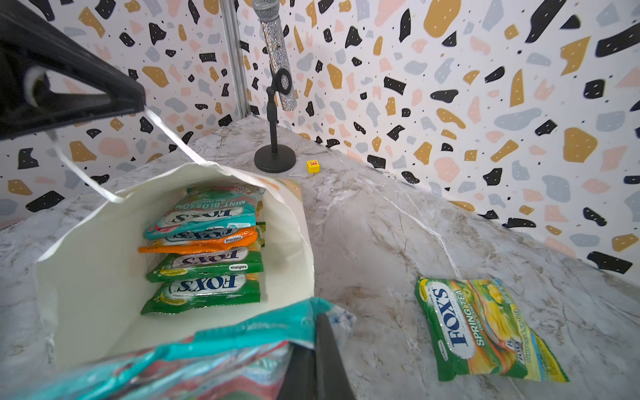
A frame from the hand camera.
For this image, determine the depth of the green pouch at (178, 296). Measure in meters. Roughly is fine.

0.29 m

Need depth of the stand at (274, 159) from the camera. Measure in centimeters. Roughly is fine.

60 cm

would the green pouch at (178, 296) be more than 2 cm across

yes

